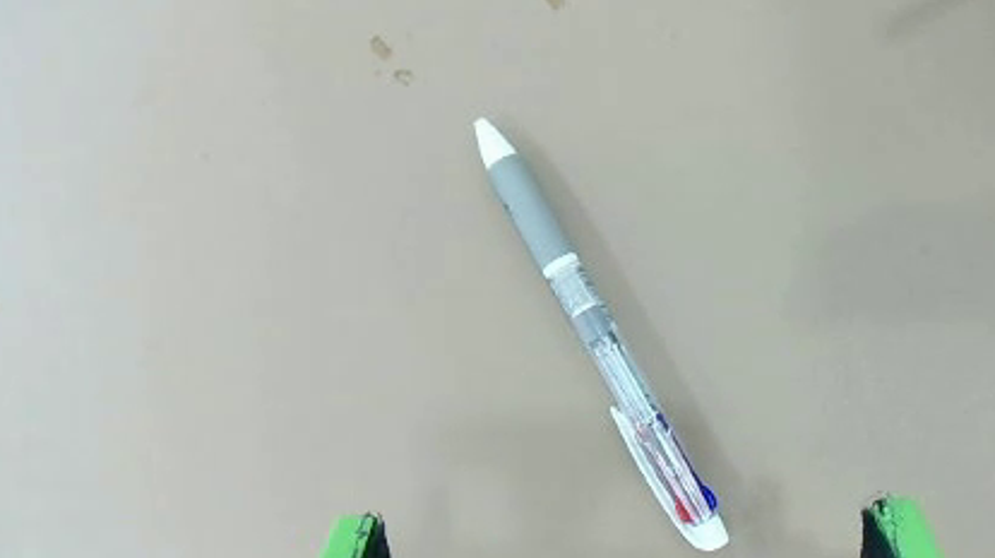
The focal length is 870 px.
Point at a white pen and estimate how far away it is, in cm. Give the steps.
Pixel: (602, 333)
Opposite edges: (474, 127), (715, 549)
Size in the image = sqrt((715 - 474)^2 + (549 - 127)^2) = 486 px
Physical size ≈ 14.0 cm
Distance = focal length * physical size / size in the image = 870 * 14.0 / 486 = 25.1 cm
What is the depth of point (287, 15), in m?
0.277
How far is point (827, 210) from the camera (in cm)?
24.5
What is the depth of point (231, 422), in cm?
26.4
